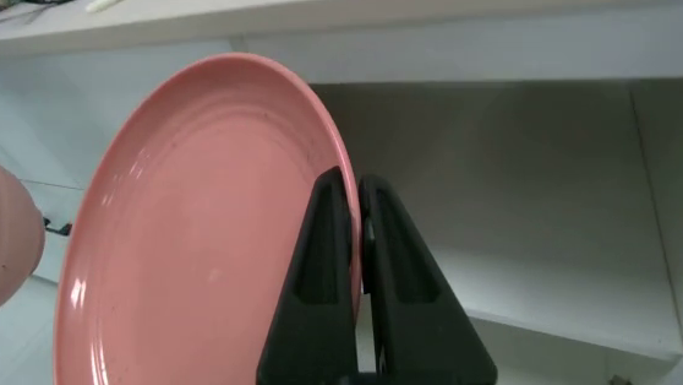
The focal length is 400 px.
is the camera less than 2000 millimetres away from the point at column 575, row 99
Yes.
Pick the nearer of the point at column 610, row 285 and the point at column 93, row 206. Answer in a sentence.
The point at column 93, row 206 is closest.
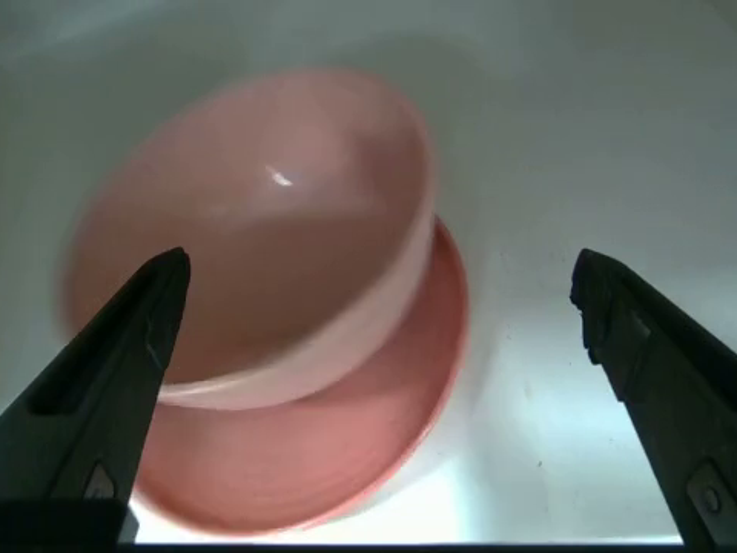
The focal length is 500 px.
is the camera less than 500 millimetres away from the point at column 565, row 197
Yes.
Pick the nearer of the point at column 158, row 151 and the point at column 364, row 498. Answer in a sentence.
The point at column 364, row 498 is closest.
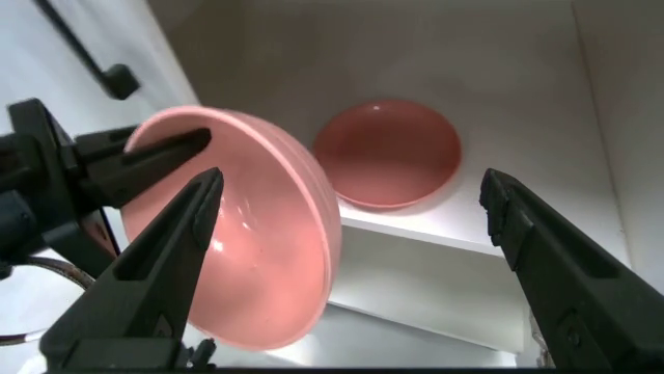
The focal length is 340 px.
is the camera less than 950 millimetres away from the point at column 249, row 99
Yes.
Pick the nearer of the point at column 485, row 156 and the point at column 86, row 220. Answer in a sentence.
The point at column 86, row 220 is closest.
